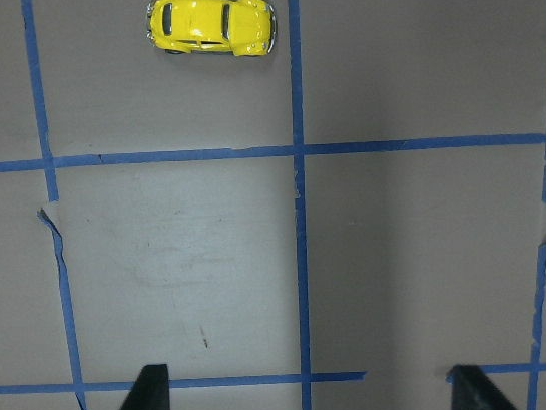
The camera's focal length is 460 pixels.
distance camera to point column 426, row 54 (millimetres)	430
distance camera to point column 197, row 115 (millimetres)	443
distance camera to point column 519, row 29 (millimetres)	426
